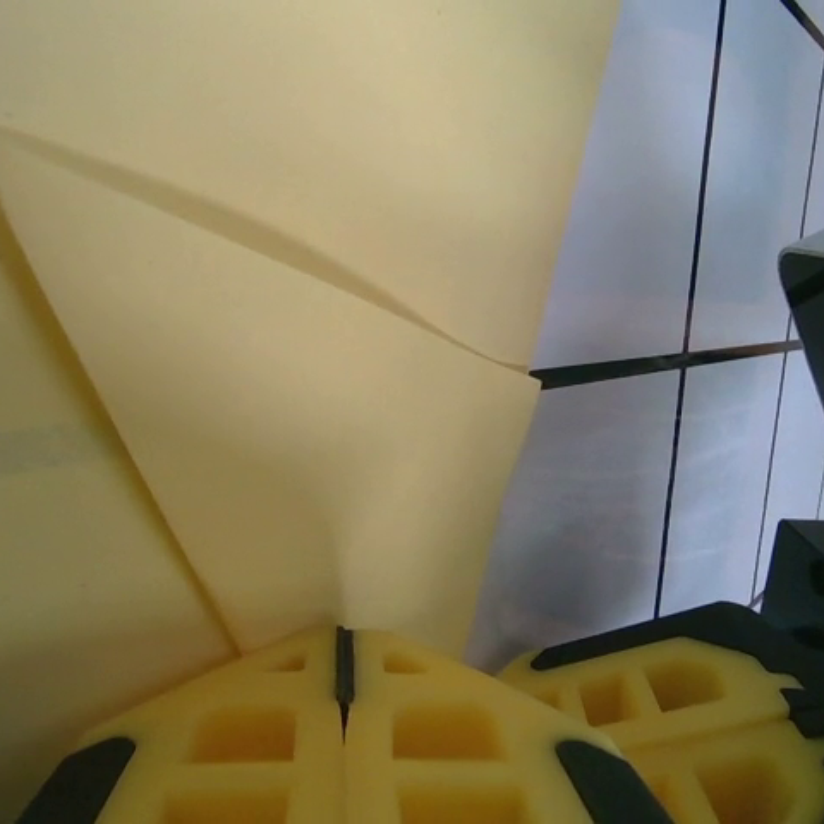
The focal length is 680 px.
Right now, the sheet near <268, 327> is 48 mm from the gripper tips.
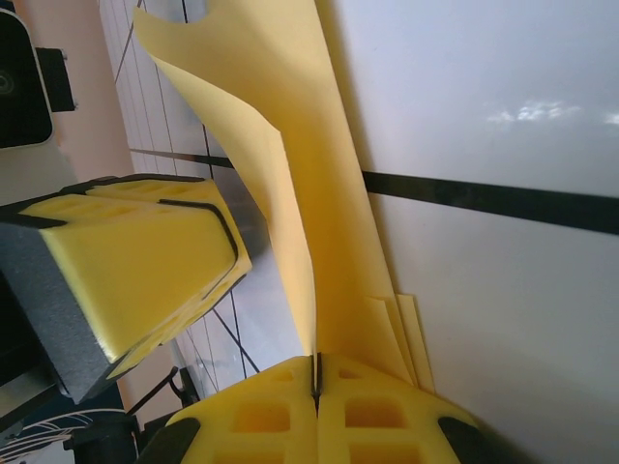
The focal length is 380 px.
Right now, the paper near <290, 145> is 56 mm from the gripper tips.
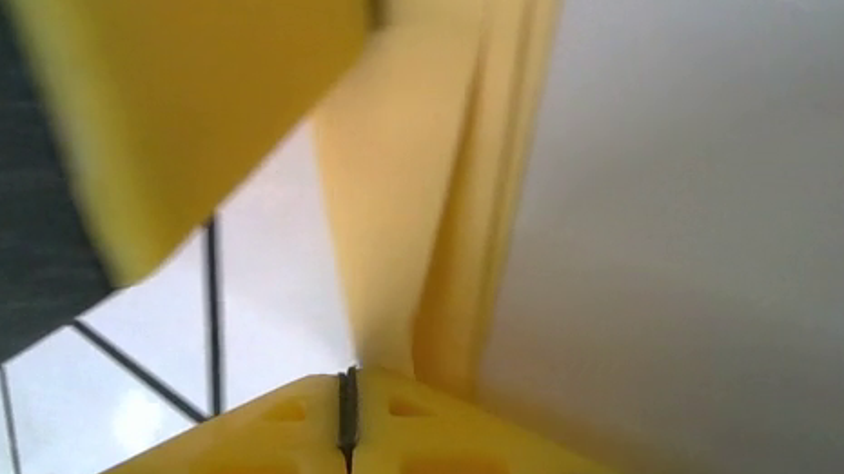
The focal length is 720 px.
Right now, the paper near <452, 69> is 47 mm from the gripper tips.
